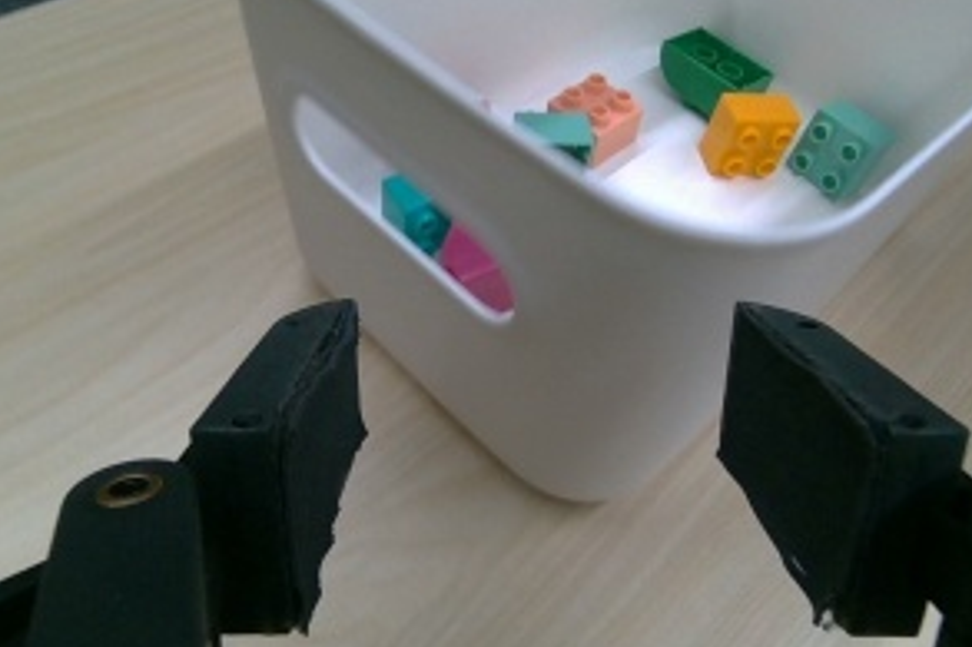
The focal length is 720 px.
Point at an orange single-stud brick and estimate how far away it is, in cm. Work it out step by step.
Position in the image: (754, 121)
Edge pixels: (704, 136), (794, 136)
Apparent size = 794 - 704 = 90 px
True size ≈ 3.8 cm
Distance from the camera = focal length * true size / apparent size = 720 * 3.8 / 90 = 30.4 cm
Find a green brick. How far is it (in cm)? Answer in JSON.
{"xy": [704, 68], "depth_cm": 34.3}
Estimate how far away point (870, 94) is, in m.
0.330
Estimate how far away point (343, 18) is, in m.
0.154
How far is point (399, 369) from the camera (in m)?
0.270
